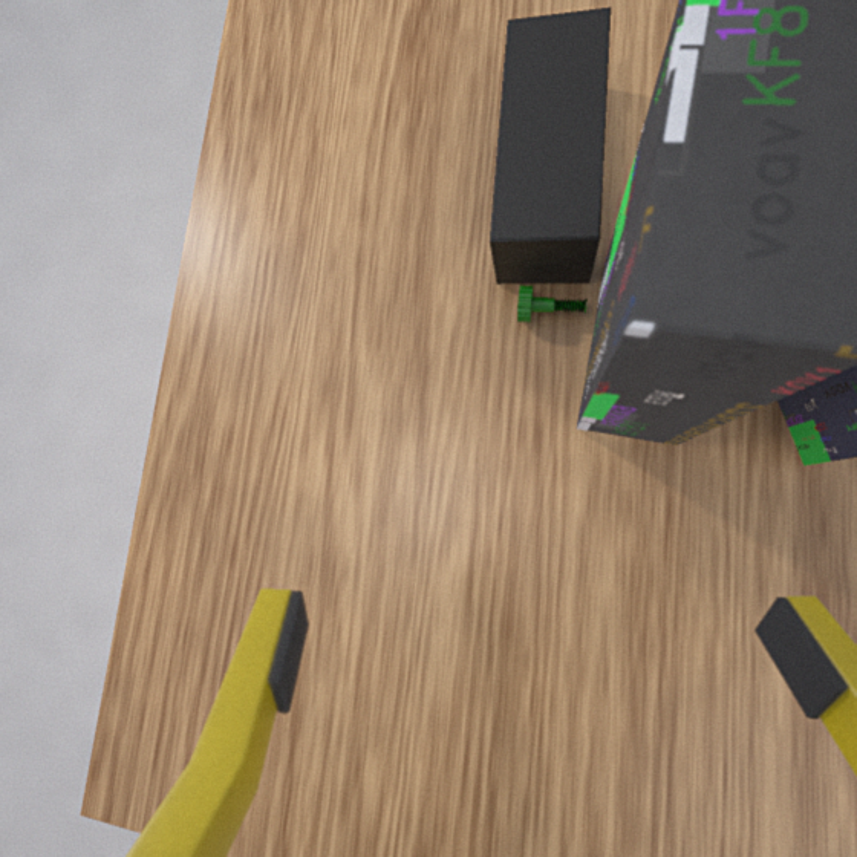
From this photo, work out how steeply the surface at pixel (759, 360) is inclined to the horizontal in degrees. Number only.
90
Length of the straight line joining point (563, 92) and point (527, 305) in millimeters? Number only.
76
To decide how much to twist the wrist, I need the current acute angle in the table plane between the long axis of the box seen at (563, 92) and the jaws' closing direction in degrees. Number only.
85
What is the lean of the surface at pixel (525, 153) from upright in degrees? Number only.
90
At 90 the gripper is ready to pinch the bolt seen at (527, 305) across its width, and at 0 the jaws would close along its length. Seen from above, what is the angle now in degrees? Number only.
6
